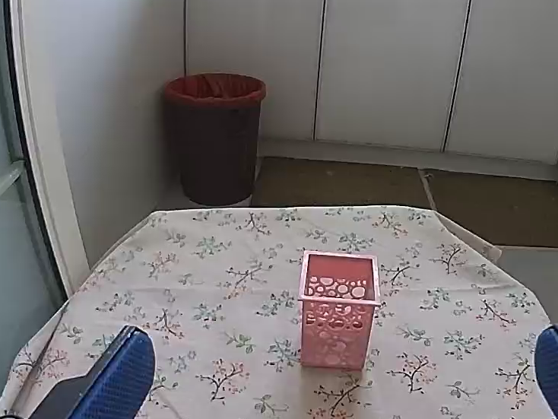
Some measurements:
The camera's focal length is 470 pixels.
[request] Is the pink lattice holder @ x=340, y=285 too wide for a 20 cm grip? (yes/no)
[reply] No.
[request] Along the horizontal axis of the image, is the pink lattice holder @ x=340, y=285 left or right of the floral cloth @ x=446, y=412?
[reply] Left.
[request] which way does the floral cloth @ x=446, y=412 move in the image to get to the pink lattice holder @ x=340, y=285, up or down?
[reply] Up.
